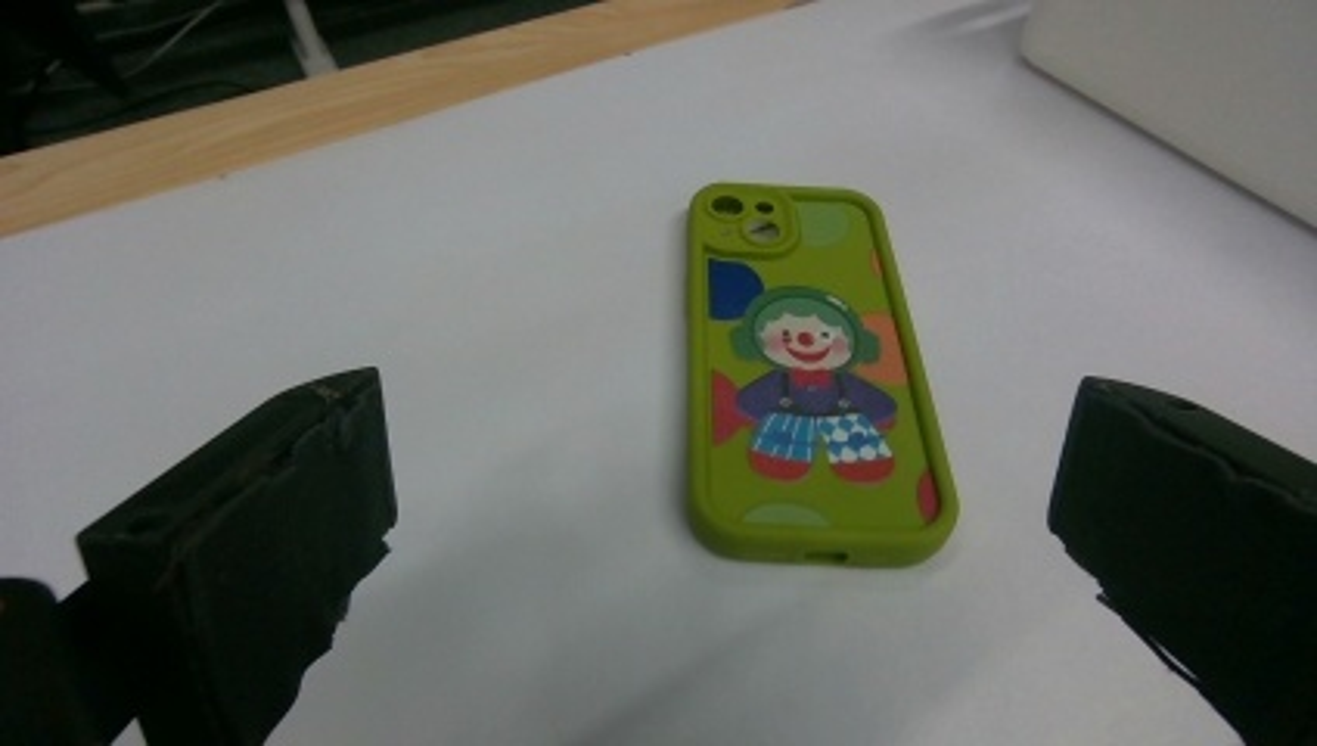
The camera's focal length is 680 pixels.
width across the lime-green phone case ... 2.9 in.
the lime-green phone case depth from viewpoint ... 7.6 in.
